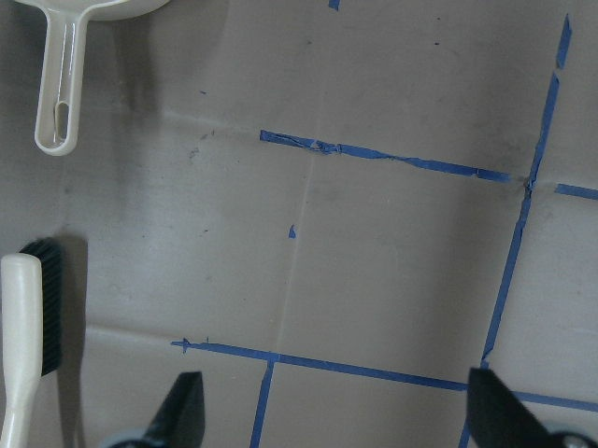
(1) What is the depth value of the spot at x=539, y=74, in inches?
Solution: about 17.4 in
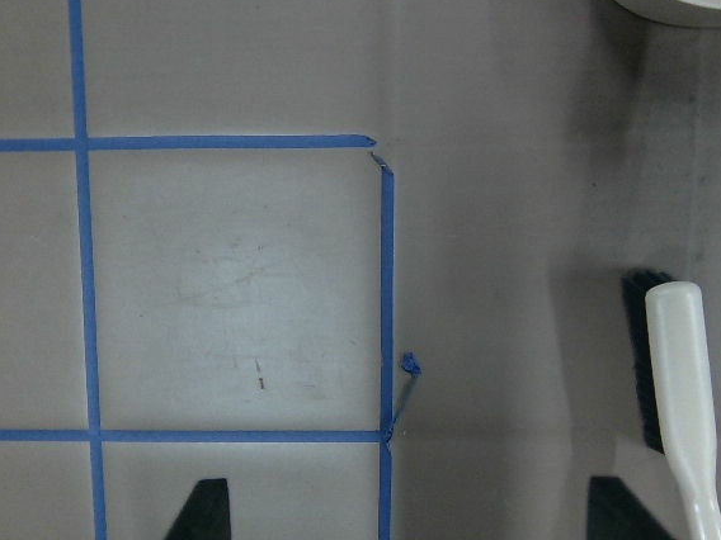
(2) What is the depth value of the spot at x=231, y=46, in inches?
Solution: about 18.1 in
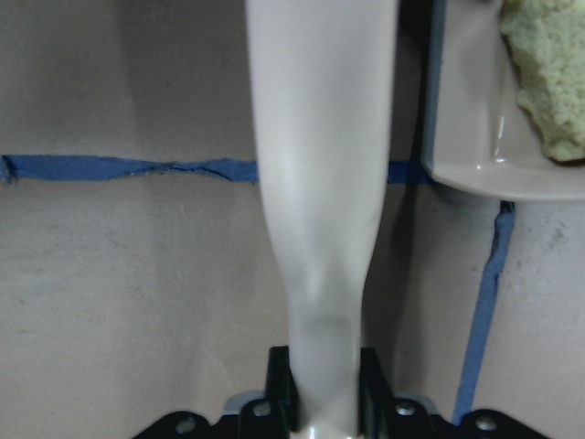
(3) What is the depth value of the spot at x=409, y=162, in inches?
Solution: about 7.1 in
